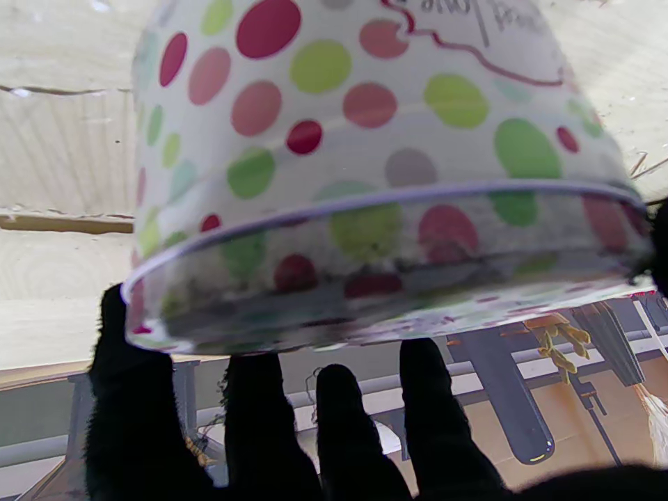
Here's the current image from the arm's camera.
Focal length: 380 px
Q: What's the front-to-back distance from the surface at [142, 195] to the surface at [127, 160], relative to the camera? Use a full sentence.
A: How much farther the surface at [127, 160] is than the surface at [142, 195] from the camera: 5.9 centimetres.
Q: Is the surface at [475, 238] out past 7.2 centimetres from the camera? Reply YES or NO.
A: NO.
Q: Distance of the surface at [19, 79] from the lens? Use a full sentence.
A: The distance between the camera and the surface at [19, 79] comes out to 10.4 centimetres.
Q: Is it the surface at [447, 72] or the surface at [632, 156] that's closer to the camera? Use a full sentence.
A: Checking the surface at [447, 72] against the surface at [632, 156], the one with less depth is the surface at [447, 72].
